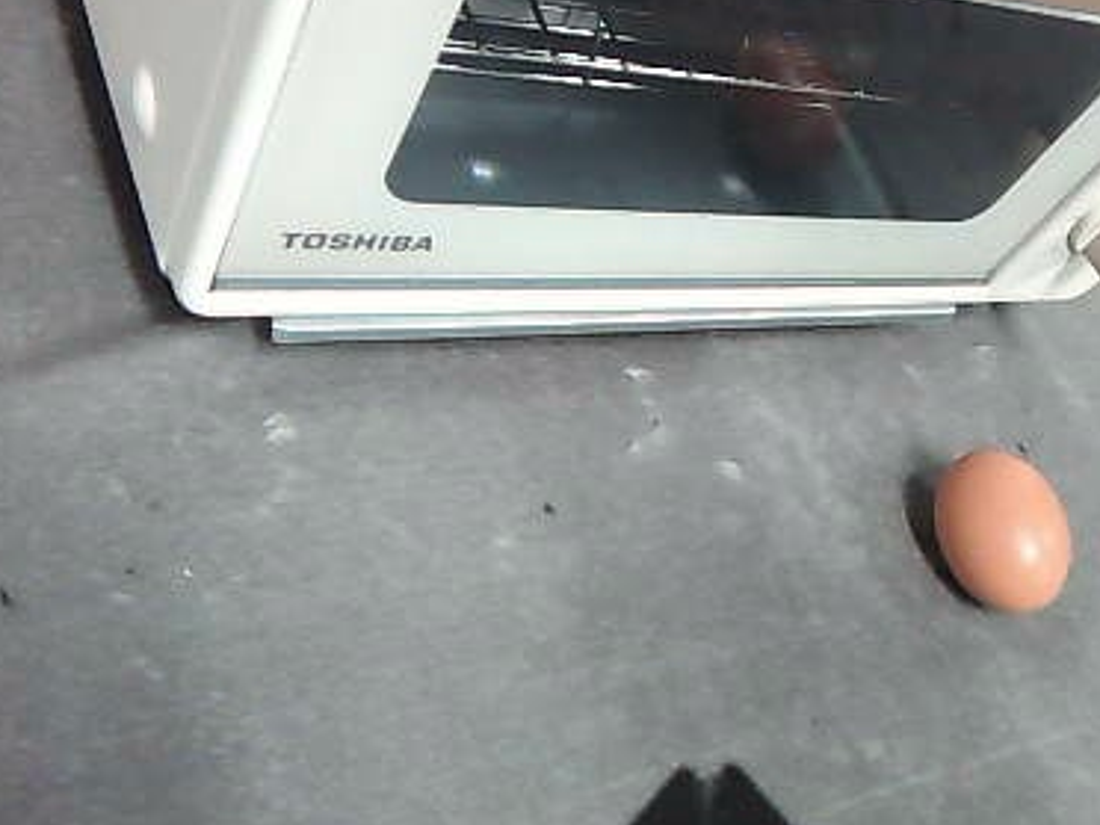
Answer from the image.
Measured across, the egg at column 1000, row 524 comes to 47 mm.
From the viewpoint of this photo, the egg at column 1000, row 524 is 462 mm away.
